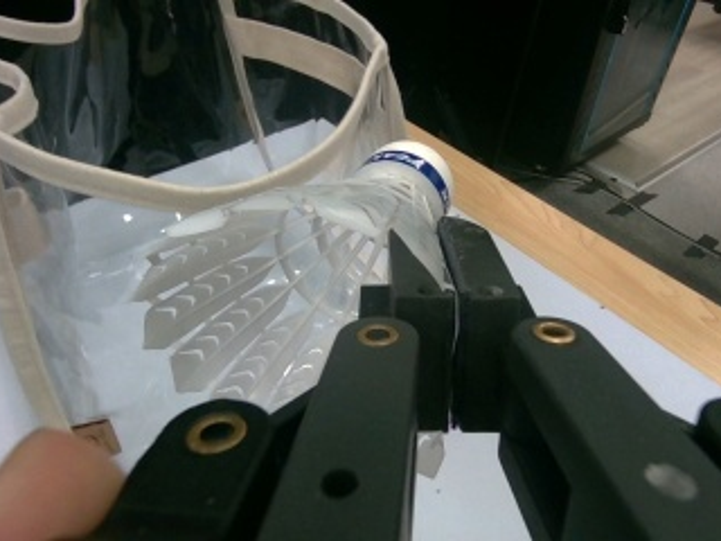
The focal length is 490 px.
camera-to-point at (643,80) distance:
168 centimeters
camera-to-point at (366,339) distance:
8 centimeters
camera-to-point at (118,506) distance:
5 centimeters
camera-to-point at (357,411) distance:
6 centimeters
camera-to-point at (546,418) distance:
6 centimeters
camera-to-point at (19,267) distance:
21 centimeters
